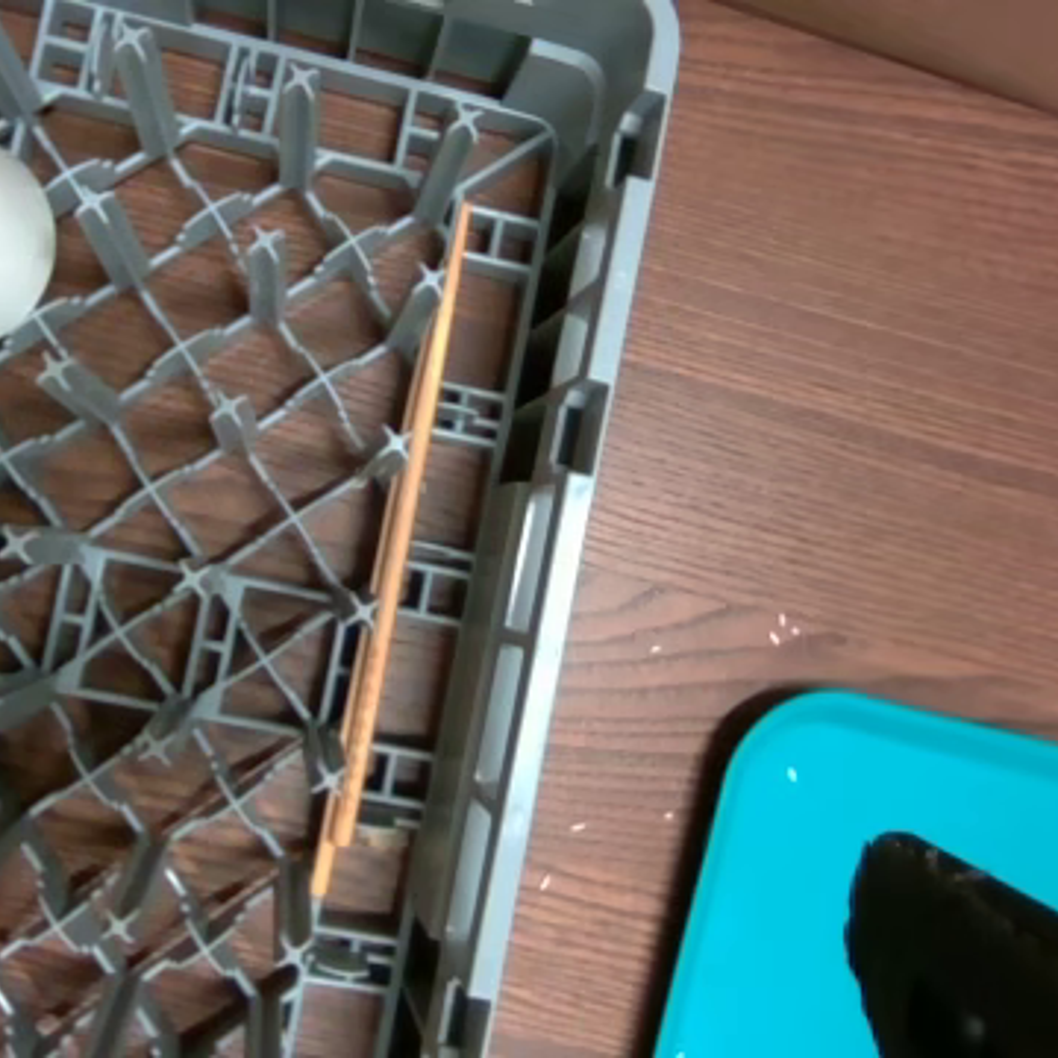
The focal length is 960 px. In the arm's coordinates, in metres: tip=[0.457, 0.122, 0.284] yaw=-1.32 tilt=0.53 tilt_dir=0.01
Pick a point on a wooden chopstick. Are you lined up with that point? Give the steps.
Wooden chopstick: at (427, 383)
Where the gripper would land: (297, 660)
Offset right in the picture ~ 0.042 m
Offset up in the picture ~ 0.100 m
Picture right, in the arm's axes = (cos(yaw), sin(yaw)) = (cos(-1.32), sin(-1.32)) = (0.248, -0.969)
Picture up, in the arm's axes = (-sin(yaw), cos(yaw)) = (0.969, 0.248)
Move = offset right * picture right + offset up * picture up = 0.042 * (0.248, -0.969) + 0.100 * (0.969, 0.248) = (0.107, -0.016) m
Goal = tip + move = (0.457, 0.122) + (0.107, -0.016) = (0.564, 0.106) m
Length of the move = sqrt(0.107**2 + (-0.016)**2) = 0.108 m
Lined up (within 0.02 m)? 0.108 >= 0.02, so no
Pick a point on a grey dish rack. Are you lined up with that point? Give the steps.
Grey dish rack: at (518, 86)
Where the gripper would land: (297, 660)
Offset right in the picture ~ 0.080 m
Offset up in the picture ~ 0.220 m
Picture right, in the arm's axes = (cos(yaw), sin(yaw)) = (cos(-1.32), sin(-1.32)) = (0.248, -0.969)
Picture up, in the arm's axes = (-sin(yaw), cos(yaw)) = (0.969, 0.248)
Move = offset right * picture right + offset up * picture up = 0.080 * (0.248, -0.969) + 0.220 * (0.969, 0.248) = (0.233, -0.023) m
Goal = tip + move = (0.457, 0.122) + (0.233, -0.023) = (0.690, 0.099) m
Length of the move = sqrt(0.233**2 + (-0.023)**2) = 0.234 m
Lined up (within 0.02 m)? 0.234 >= 0.02, so no
